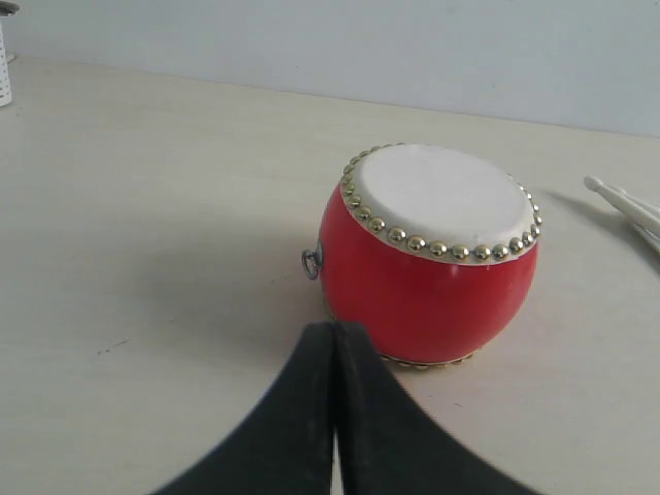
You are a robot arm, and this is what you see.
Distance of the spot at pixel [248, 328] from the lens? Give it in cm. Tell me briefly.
Along the camera's viewing axis, the spot at pixel [248, 328] is 33.6 centimetres out.
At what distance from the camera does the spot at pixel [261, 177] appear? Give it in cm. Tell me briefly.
Relative to the camera, the spot at pixel [261, 177] sits at a depth of 48.6 centimetres.
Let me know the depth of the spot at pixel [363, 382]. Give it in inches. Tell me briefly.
The spot at pixel [363, 382] has a depth from the camera of 3.5 inches.
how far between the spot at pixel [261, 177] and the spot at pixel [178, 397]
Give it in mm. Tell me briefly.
The distance from the spot at pixel [261, 177] to the spot at pixel [178, 397] is 243 millimetres.
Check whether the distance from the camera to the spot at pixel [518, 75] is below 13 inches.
no
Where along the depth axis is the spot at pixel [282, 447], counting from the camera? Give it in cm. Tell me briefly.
The spot at pixel [282, 447] appears at a camera distance of 6.9 centimetres.
